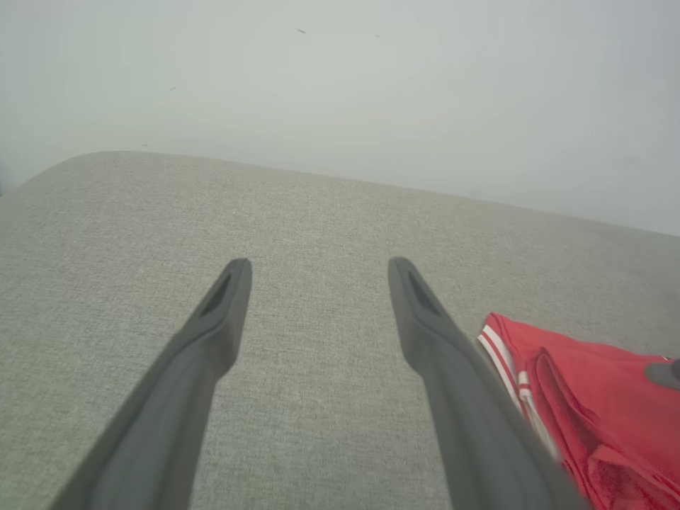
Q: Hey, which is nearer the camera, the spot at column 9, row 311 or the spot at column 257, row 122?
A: the spot at column 9, row 311
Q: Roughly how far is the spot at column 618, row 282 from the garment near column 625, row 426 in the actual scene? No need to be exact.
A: 8 in
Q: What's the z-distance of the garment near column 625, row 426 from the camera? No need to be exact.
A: 8 in
